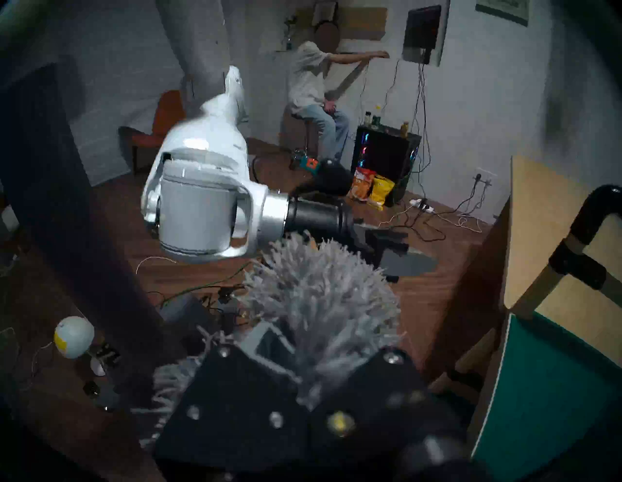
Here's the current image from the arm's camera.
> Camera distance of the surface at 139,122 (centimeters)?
211.5 cm.
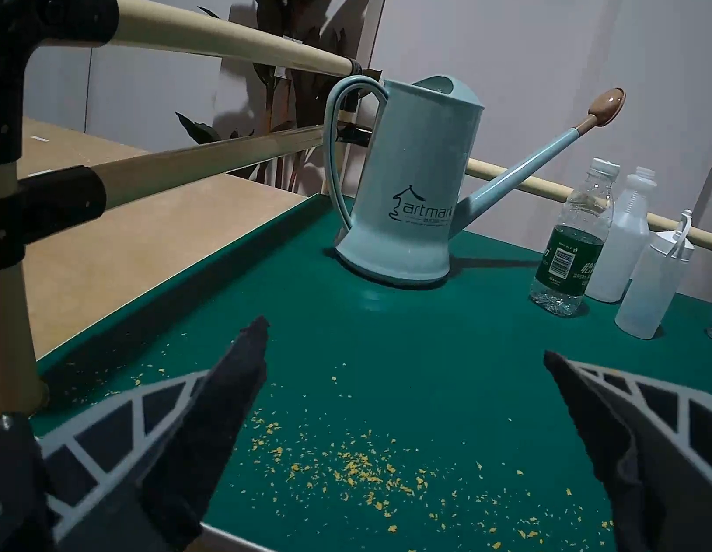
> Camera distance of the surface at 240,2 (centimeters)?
143.7 cm.
